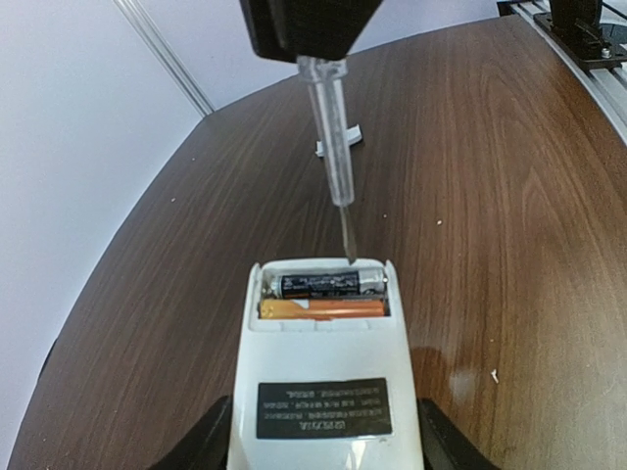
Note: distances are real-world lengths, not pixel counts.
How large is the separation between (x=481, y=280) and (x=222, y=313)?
0.191 m

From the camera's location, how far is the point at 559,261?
151 millimetres

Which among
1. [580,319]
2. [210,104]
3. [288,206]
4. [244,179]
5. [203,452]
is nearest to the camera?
[203,452]

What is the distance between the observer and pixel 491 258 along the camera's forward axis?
175 mm

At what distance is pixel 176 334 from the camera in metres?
0.262

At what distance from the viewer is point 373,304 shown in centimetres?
11.0

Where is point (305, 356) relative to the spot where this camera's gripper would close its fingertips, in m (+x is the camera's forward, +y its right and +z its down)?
(0.002, -0.006, -0.019)

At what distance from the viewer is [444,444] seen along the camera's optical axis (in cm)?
6.6

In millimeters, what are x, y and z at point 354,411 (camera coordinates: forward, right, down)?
(82, 9, 45)

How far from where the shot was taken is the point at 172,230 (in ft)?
1.290

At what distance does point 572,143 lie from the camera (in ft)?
0.628

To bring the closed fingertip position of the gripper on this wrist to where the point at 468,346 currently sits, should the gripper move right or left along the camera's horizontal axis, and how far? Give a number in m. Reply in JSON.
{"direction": "right", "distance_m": 0.074}

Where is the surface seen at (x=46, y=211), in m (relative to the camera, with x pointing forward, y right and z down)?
(0.432, -0.477, -0.058)

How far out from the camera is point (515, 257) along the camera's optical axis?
0.548 feet

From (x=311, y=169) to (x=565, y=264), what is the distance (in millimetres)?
246

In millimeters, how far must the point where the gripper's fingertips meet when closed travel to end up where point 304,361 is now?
19

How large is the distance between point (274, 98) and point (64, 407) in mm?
577

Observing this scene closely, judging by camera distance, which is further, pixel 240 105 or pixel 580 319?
pixel 240 105

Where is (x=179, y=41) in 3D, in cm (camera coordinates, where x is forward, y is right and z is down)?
(62.4, -33.3, -47.6)

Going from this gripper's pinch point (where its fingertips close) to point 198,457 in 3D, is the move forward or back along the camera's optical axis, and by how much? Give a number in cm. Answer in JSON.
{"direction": "back", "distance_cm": 3.3}

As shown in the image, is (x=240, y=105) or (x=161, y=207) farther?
(x=240, y=105)

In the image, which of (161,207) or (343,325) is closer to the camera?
(343,325)

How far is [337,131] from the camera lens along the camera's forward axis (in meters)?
0.080

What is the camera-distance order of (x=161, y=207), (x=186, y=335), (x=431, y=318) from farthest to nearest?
1. (x=161, y=207)
2. (x=186, y=335)
3. (x=431, y=318)

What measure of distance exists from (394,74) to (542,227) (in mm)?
314

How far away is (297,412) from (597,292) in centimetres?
15.9

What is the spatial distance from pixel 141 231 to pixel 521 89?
0.527 metres
